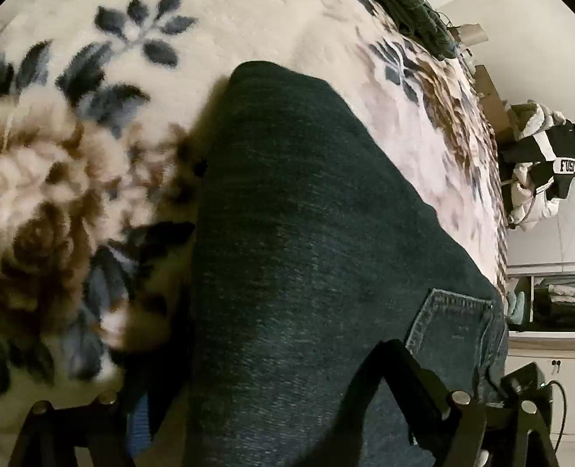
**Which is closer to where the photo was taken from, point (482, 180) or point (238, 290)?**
Point (238, 290)

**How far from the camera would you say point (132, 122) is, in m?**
0.095 meters

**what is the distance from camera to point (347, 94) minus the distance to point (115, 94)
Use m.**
0.070 meters

